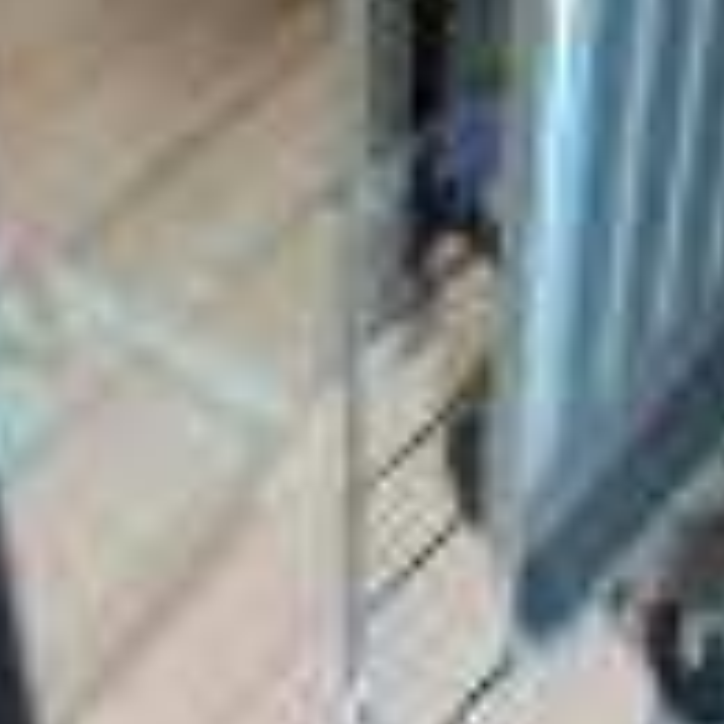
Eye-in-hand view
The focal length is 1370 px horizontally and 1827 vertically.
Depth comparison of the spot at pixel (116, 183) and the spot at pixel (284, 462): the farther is the spot at pixel (284, 462).
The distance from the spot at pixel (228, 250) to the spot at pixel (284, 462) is 72 mm.
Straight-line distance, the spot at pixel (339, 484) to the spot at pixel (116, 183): 142 mm.
